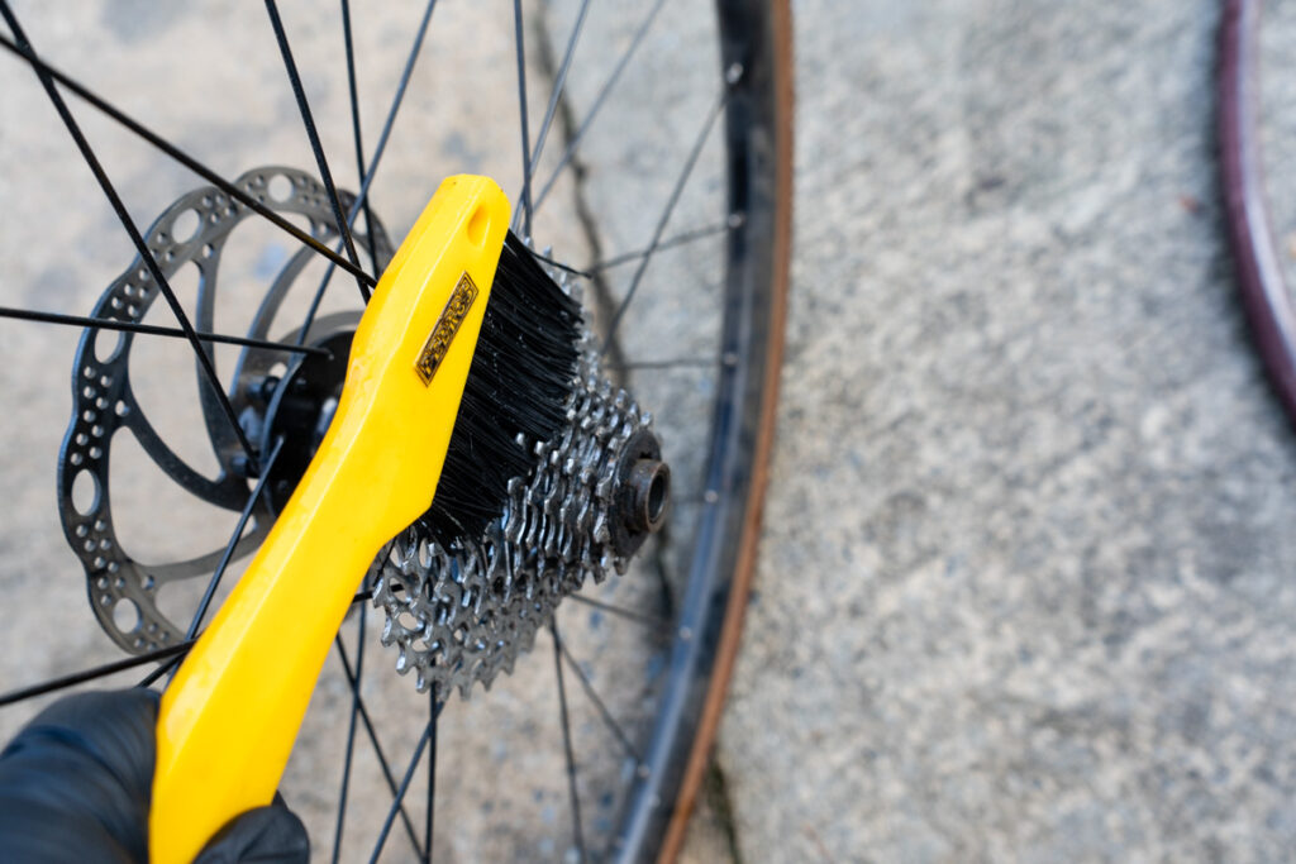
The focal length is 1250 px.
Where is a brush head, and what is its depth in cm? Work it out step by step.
Pixel: (506, 395)
Endpoints: (449, 545), (546, 273)
Apparent size = √((546 - 449)² + (545 - 273)²) = 289 px
True size ≈ 7.9 cm
Distance from the camera = focal length · true size / apparent size = 1250 · 7.9 / 289 = 34.2 cm
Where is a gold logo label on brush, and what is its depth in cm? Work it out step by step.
Pixel: (446, 329)
Endpoints: (420, 380), (471, 280)
Apparent size = √((471 - 420)² + (380 - 280)²) = 112 px
True size ≈ 2.8 cm
Distance from the camera = focal length · true size / apparent size = 1250 · 2.8 / 112 = 31.2 cm
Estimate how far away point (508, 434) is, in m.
0.346
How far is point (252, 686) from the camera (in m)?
0.282
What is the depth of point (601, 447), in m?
0.355
